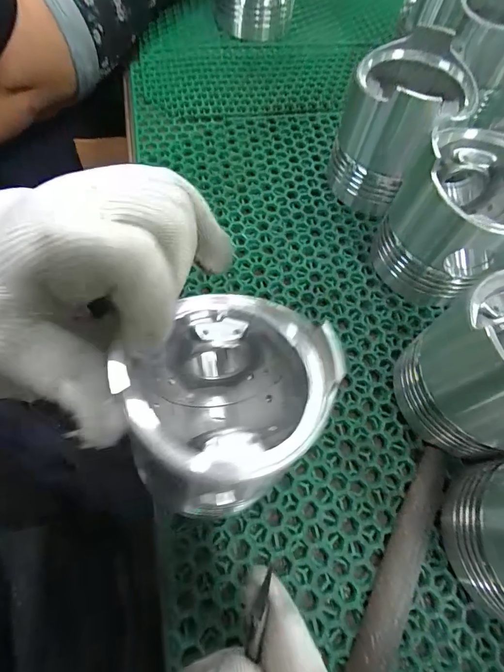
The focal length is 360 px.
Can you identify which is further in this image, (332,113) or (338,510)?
(332,113)

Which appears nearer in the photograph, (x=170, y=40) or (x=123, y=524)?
(x=123, y=524)

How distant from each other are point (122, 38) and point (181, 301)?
351mm

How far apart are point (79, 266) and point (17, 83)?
332 millimetres

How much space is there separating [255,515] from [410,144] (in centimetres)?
25.9

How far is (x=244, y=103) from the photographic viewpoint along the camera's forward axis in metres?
0.353

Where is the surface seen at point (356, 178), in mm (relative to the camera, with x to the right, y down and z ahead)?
(86, -131, 300)

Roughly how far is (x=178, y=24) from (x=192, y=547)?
1.625 feet

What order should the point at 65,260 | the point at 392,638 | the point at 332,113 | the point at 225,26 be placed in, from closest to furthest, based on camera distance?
the point at 65,260
the point at 392,638
the point at 332,113
the point at 225,26

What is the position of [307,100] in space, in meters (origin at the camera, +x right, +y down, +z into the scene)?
(0.056, -0.234, 0.362)

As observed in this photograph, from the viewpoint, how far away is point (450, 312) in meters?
0.194

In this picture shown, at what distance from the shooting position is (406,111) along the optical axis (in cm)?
23.8

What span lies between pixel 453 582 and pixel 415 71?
0.329m

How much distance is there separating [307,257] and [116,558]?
11.03 inches

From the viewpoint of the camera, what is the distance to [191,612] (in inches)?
7.27

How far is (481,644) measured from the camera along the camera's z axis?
187mm

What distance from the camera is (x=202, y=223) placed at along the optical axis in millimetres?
165

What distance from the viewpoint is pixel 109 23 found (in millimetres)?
340

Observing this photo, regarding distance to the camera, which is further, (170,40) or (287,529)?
(170,40)

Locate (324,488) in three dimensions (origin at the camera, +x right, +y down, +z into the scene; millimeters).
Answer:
(43, 90, 215)

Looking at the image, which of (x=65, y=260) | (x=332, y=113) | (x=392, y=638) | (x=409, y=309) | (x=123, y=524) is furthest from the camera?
(x=332, y=113)

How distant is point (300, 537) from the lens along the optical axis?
202mm

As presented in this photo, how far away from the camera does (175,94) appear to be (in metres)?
0.350
